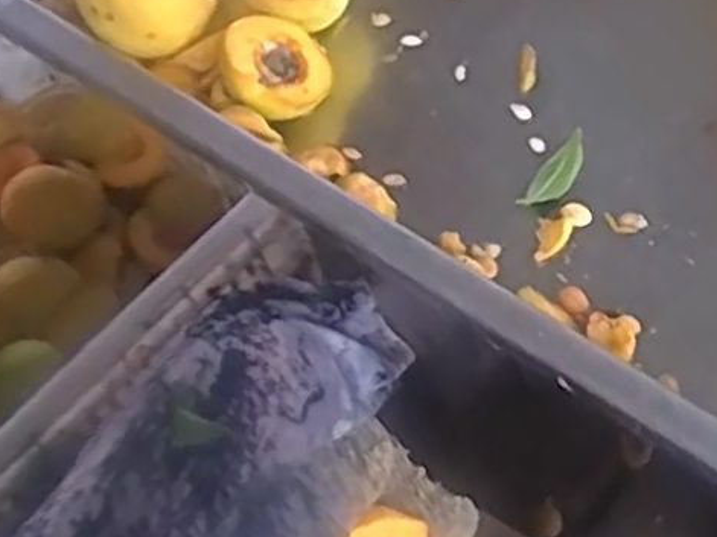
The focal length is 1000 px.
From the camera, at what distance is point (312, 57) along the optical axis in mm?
598

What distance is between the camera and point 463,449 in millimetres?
819

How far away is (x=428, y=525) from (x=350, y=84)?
32.5 centimetres

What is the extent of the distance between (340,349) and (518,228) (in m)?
0.128

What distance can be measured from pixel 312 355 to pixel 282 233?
0.782 feet

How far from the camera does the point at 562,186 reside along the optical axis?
21.37 inches

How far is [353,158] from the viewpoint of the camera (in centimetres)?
58.7

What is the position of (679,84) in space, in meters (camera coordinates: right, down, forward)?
(0.191, -0.109, 0.575)

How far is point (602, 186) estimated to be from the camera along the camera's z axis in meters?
0.543

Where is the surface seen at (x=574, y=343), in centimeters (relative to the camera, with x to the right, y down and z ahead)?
(9.8, 3.4, 44.0)

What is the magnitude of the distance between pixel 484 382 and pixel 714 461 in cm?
39.5

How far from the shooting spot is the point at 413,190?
571 millimetres

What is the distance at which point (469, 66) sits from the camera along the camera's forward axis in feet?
1.979

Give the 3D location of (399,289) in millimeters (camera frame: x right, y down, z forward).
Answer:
(32, 16, 718)

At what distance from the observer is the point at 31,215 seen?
80.5cm

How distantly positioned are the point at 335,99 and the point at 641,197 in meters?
0.192

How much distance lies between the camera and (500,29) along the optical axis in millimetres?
615
